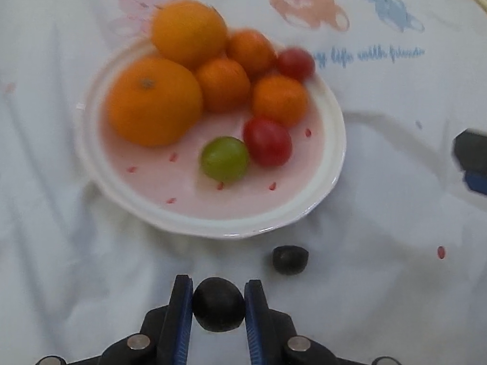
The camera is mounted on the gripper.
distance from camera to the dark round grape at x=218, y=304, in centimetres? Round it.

Roughly 11 cm.

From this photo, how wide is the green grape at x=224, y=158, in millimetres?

Roughly 32 mm.

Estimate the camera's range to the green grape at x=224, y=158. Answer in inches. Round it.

Roughly 7 in.

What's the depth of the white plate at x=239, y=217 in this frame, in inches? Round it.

Roughly 7 in.

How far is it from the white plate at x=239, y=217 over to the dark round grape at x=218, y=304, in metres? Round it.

Roughly 0.08 m.

